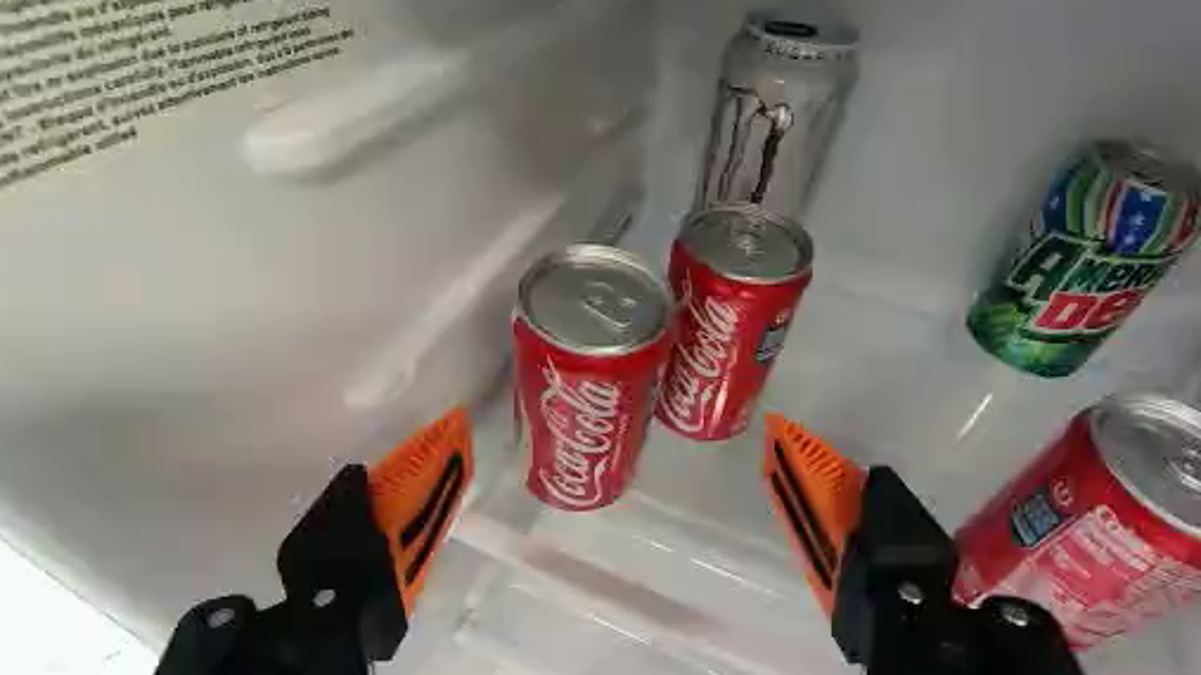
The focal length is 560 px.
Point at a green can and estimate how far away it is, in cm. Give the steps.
Pixel: (1093, 264)
Endpoints: (1035, 210), (1140, 302)
Span in pixels = √((1140 - 1035)² + (302 - 210)²) = 140 px
Actual span ≈ 6.8 cm
Depth = focal length × actual span / span in pixels = 560 × 6.8 / 140 = 27.2 cm
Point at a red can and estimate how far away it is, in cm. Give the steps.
Pixel: (588, 401)
Endpoints: (513, 372), (657, 382)
Span in pixels = √((657 - 513)² + (382 - 372)²) = 144 px
Actual span ≈ 5.1 cm
Depth = focal length × actual span / span in pixels = 560 × 5.1 / 144 = 19.8 cm
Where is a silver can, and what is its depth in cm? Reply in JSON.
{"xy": [778, 129], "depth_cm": 27.0}
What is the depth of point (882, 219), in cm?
36.3
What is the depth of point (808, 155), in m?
0.282
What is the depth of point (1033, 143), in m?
0.311
